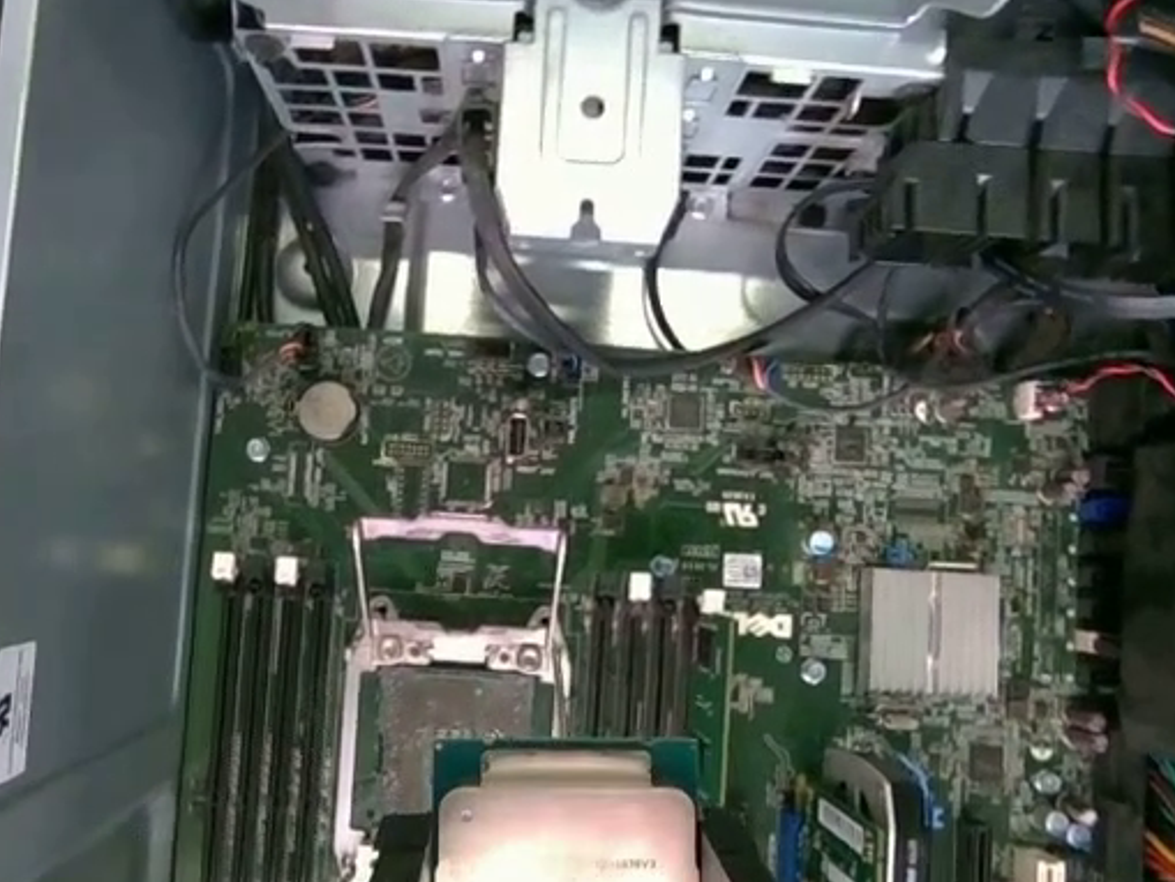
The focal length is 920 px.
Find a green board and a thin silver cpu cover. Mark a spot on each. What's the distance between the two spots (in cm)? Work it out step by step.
Green board: at (726, 516), depth ~ 31.5 cm
Thin silver cpu cover: at (566, 873), depth ~ 14.7 cm
Gap across the image ~ 8.2 cm
Depth gap = 31.5 - 14.7 = 16.8 cm
Distance = sqrt(gap across the image**2 + depth gap**2) = sqrt(8.2**2 + 16.8**2) = 18.7 cm
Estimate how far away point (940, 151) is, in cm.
24.7
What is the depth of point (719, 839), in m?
0.14
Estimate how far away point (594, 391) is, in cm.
31.8
